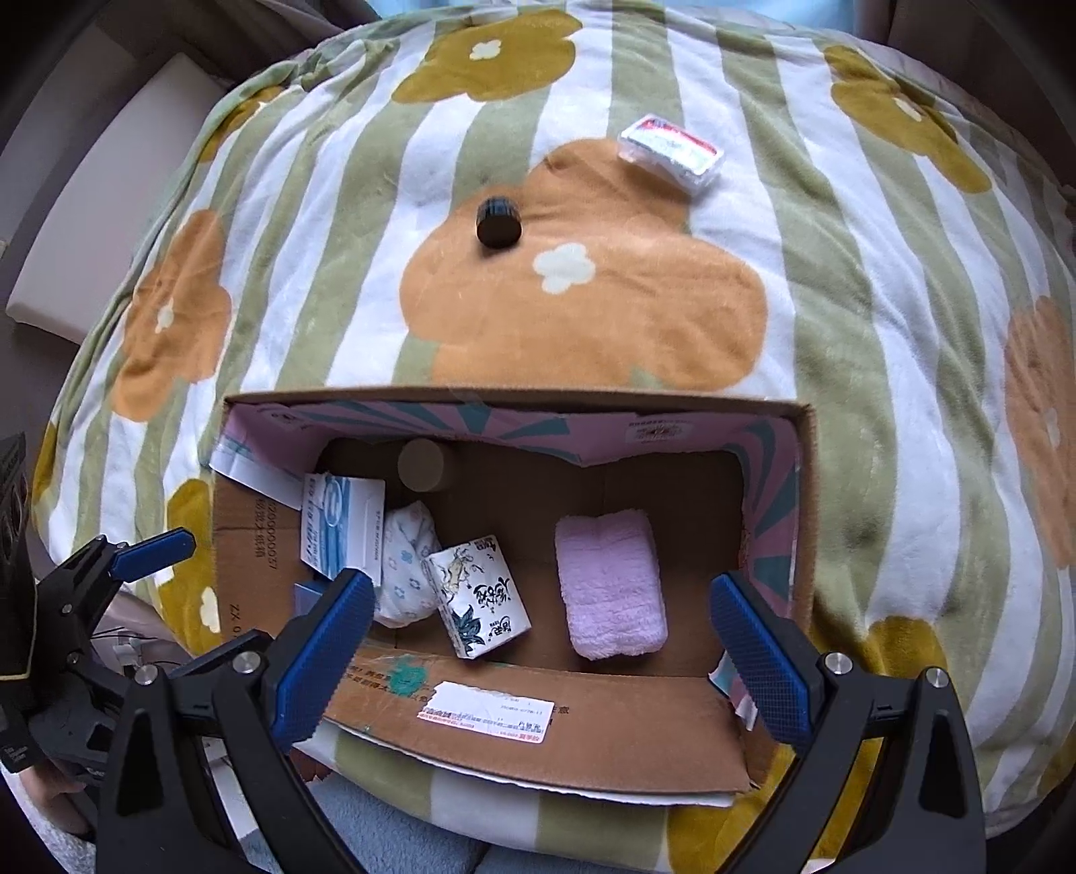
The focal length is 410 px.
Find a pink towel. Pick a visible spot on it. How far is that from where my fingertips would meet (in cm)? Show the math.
Where the fingertips would meet: at (540, 567), depth ≈ 12.9 cm
Pink towel: at (612, 582), depth ≈ 19.3 cm
Forward = object depth - fingertip depth = 19.3 - 12.9 = 6.4 cm
Right of the fingertips ≈ 3.6 cm
Down from the fingertips ≈ 2.7 cm
Straight-line distance = √(forward² + right² + down²) = √(6.4² + 3.6² + 2.7²) = 7.8 cm
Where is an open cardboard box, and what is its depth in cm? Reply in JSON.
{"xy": [539, 733], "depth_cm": 15.6}
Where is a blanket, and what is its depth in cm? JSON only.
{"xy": [875, 337], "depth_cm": 19.0}
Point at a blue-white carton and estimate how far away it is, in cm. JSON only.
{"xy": [343, 515], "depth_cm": 20.8}
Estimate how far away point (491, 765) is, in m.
0.135
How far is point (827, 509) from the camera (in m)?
0.181
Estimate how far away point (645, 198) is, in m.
0.260
